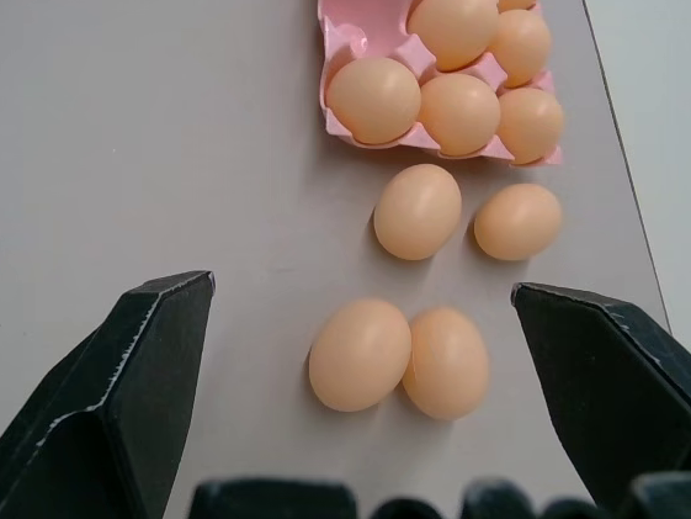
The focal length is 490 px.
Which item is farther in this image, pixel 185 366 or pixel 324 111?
pixel 324 111

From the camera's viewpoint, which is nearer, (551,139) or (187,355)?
(187,355)

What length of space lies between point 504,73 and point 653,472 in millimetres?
248

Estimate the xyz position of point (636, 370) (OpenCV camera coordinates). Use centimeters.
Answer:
(3.9, 1.5, 6.6)

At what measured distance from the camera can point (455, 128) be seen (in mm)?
236

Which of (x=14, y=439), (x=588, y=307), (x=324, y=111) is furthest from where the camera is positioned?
(x=324, y=111)

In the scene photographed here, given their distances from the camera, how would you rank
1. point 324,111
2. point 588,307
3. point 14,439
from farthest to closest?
1. point 324,111
2. point 588,307
3. point 14,439

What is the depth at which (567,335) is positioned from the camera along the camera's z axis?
83mm

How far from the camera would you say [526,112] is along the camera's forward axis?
10.00 inches

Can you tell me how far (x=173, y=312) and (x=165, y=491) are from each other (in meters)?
0.027

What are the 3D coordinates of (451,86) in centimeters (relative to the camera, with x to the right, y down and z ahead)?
(5.2, -8.5, 24.1)

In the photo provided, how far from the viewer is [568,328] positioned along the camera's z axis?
83mm

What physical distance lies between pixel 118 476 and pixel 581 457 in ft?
0.229

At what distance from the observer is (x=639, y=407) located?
6.6cm

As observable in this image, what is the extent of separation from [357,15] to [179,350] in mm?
232

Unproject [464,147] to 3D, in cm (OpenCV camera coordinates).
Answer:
(5.9, -5.5, 24.0)

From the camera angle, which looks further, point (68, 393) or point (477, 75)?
point (477, 75)

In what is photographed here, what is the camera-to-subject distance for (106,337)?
65 mm

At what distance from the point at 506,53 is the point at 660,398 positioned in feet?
0.807

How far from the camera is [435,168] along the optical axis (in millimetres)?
234

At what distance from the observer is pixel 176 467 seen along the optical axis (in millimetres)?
77

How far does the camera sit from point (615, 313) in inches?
2.87
